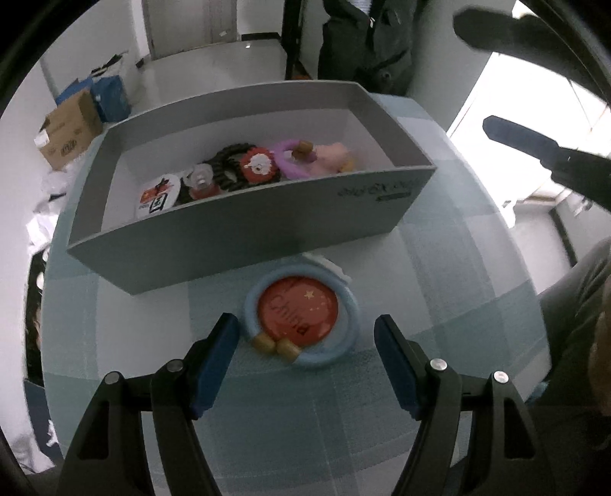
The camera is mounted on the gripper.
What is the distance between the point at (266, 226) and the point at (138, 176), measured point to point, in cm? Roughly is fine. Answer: 13 cm
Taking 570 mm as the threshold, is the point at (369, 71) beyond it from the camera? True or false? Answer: false
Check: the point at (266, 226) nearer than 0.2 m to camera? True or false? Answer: true
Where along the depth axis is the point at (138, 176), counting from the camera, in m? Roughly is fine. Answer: 0.14 m
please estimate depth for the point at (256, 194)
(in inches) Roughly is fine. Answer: 3 in
